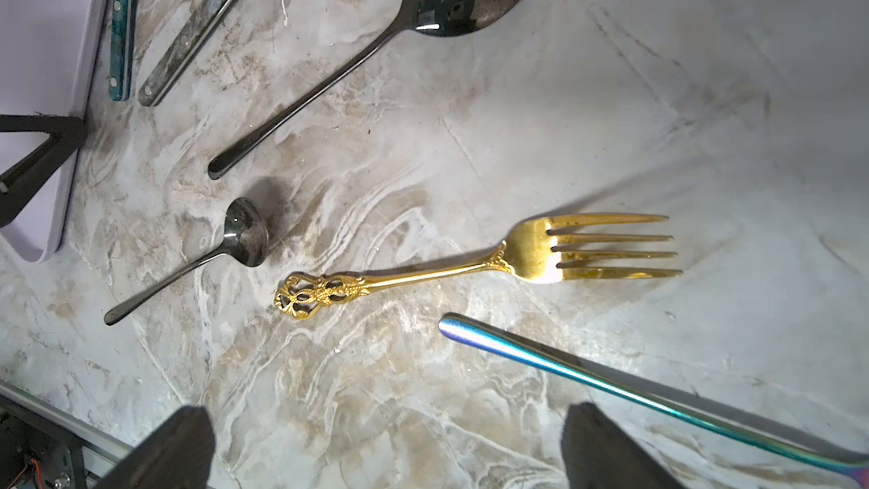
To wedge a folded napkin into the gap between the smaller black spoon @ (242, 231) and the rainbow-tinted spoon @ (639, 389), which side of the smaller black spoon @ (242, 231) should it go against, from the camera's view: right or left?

right

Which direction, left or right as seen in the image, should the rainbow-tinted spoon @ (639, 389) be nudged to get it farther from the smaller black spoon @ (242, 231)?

right

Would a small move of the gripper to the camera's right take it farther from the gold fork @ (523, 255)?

no

